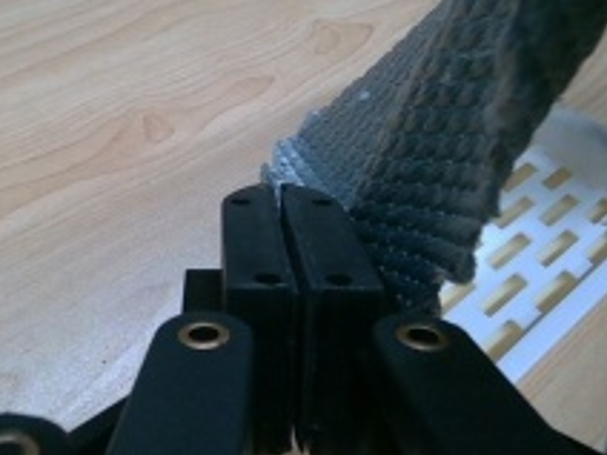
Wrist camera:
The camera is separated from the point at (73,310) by 17.9 centimeters.
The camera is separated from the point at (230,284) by 8.1 centimeters.
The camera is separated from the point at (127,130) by 22.5 centimeters.
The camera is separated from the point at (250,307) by 8.1 centimeters.
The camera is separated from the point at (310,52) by 27.7 centimeters.
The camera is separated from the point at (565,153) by 24.7 centimeters.
